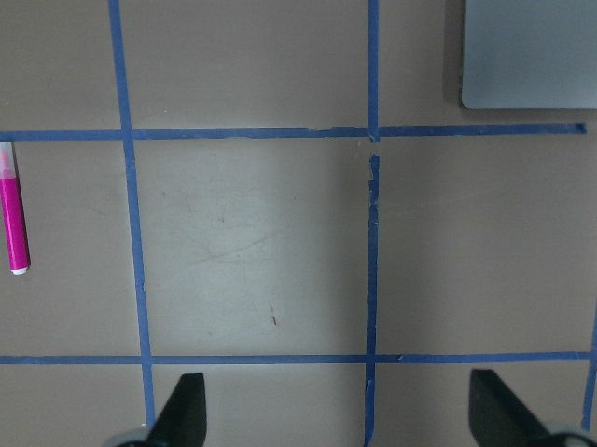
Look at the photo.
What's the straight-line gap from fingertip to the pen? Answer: 412mm
